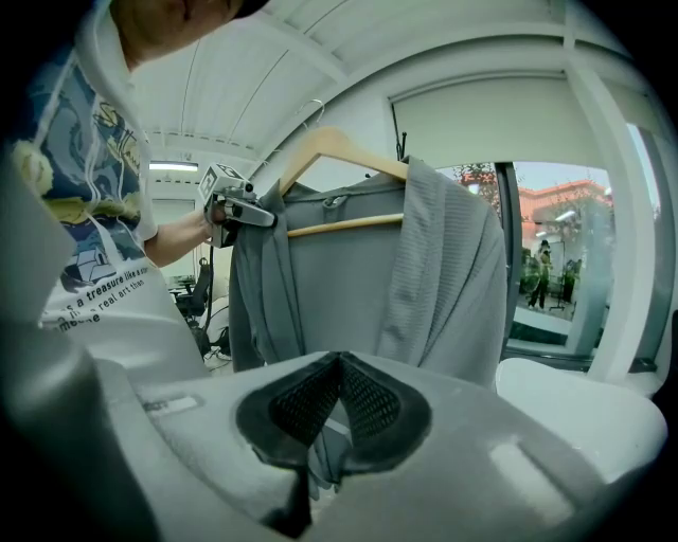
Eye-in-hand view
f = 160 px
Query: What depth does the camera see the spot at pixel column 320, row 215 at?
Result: 0.233 m
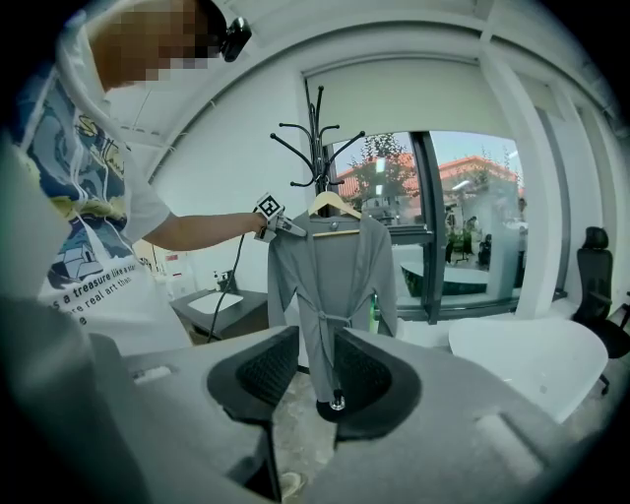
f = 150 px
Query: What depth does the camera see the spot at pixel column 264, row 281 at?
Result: 1.009 m
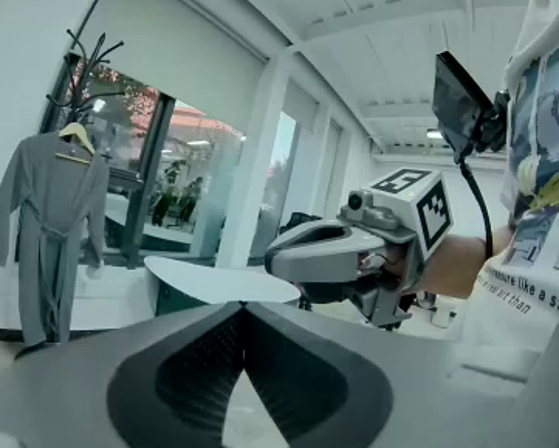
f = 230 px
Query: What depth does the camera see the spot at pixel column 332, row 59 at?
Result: 2.158 m
